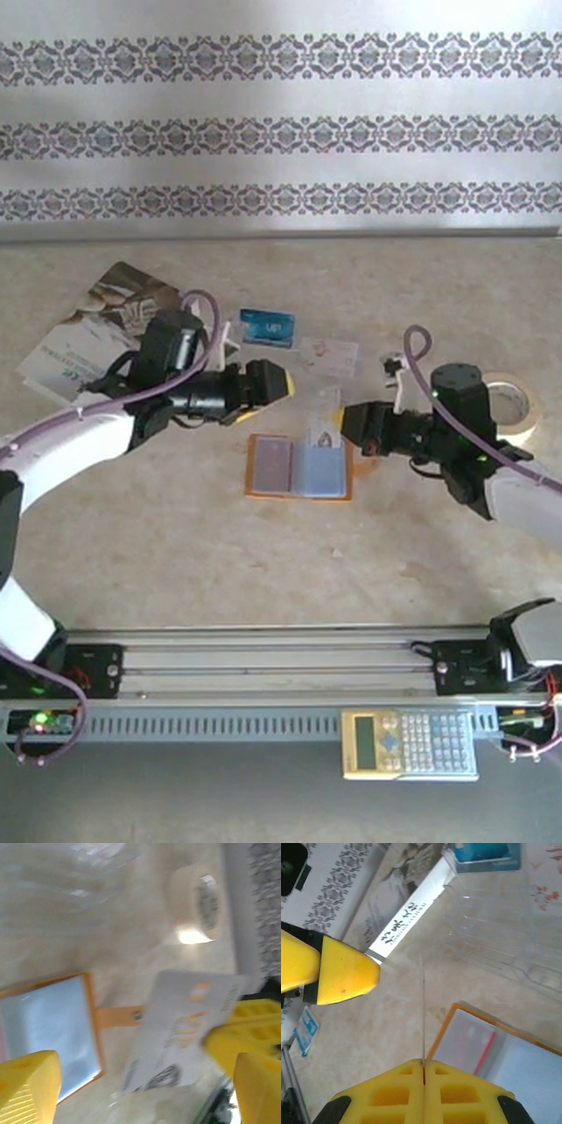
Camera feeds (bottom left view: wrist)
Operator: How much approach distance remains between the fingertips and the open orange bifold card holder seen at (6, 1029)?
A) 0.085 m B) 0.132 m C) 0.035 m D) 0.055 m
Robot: A) 0.085 m
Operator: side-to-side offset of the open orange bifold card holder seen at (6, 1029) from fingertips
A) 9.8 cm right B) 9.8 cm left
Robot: B) 9.8 cm left
